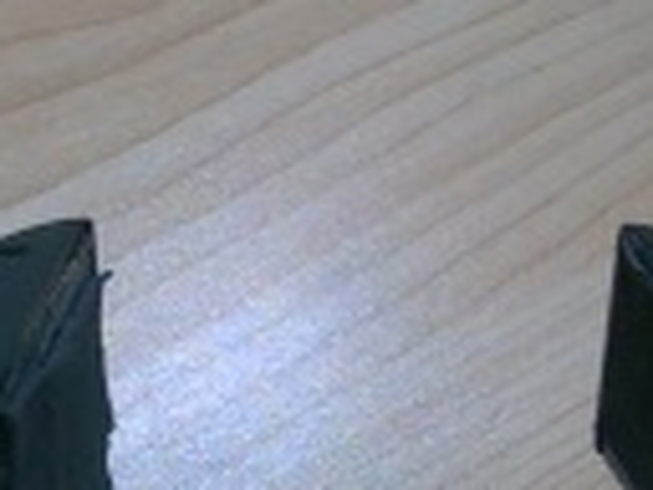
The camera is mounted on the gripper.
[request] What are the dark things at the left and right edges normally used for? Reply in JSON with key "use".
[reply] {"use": "gripping and holding objects"}
[request] Say the depth of the table at pixel (482, 22). Round it.
[reply] ~19 centimeters
[request] Looking at this photo, what's the depth of the spot at pixel (650, 436)? Round it.
[reply] ~10 centimeters
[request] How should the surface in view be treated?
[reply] Avoid scraping or pressing hard on it, so that it doesn't get scratched.
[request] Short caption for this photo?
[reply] Open gripper over bare wood grain
